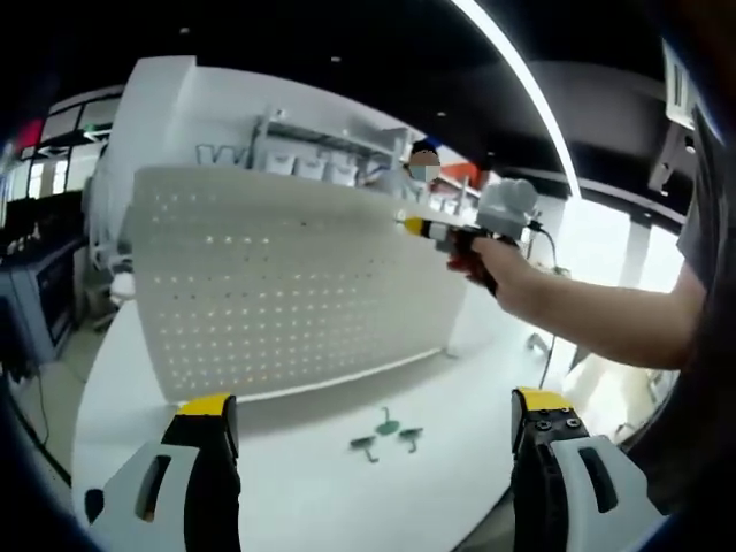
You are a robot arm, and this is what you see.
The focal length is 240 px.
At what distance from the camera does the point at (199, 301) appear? Approximately 27.0 centimeters
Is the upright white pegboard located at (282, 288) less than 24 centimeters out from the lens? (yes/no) No
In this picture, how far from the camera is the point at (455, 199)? Approximately 366.8 centimeters
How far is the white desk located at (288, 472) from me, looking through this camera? Approximately 24.9 centimeters
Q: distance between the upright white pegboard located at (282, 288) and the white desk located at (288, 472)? Approximately 27.2 centimeters
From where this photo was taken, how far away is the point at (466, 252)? Approximately 29.9 centimeters
